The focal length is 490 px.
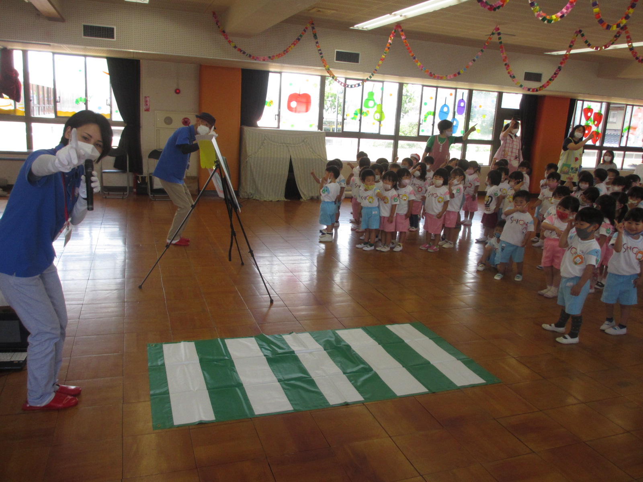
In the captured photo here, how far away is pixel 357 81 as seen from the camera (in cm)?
1083

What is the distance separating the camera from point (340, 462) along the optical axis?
2.39m

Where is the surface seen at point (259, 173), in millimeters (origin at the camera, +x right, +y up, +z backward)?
(-1237, 1341, -9711)

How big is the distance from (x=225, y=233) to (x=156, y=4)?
386 centimetres

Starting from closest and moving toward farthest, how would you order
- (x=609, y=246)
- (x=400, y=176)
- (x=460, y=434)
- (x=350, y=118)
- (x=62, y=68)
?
(x=460, y=434), (x=609, y=246), (x=400, y=176), (x=62, y=68), (x=350, y=118)

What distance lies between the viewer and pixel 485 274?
5.66m

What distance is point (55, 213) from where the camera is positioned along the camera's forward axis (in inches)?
96.3

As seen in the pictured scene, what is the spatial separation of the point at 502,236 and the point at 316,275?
2.10 meters

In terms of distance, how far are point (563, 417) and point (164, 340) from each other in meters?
2.66

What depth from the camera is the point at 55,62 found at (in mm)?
8984

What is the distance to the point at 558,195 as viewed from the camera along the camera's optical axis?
5348 mm

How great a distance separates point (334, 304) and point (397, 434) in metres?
1.87

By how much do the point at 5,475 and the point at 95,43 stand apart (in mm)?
7317

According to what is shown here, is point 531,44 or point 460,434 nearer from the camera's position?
point 460,434

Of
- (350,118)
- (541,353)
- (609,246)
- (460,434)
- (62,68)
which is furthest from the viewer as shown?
(350,118)

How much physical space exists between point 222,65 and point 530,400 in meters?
8.19

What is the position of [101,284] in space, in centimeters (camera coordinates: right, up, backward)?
(-204, -40, -455)

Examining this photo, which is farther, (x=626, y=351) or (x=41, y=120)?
(x=41, y=120)

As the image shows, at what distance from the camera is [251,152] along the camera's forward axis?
9578 millimetres

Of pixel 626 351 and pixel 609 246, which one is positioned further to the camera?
pixel 609 246

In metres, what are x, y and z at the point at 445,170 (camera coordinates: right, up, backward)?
(1.60, 0.91, -6.32)

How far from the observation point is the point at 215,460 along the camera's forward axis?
7.72 ft

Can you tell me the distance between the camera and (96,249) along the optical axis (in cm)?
565
